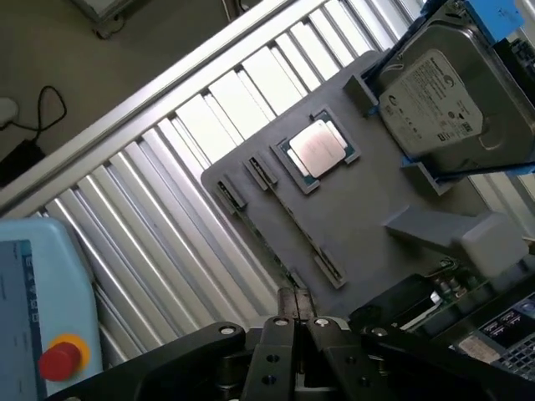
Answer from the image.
Query: If you cut the photo vertically between the red button located at 60,361 and the processor chip located at 316,149, would the processor chip located at 316,149 be on the right-hand piece?
Result: Yes
Query: Seen from the reverse side of a transparent slide of this photo, which side of the processor chip located at 316,149 is the red button located at 60,361 on: left or right?
Result: Right
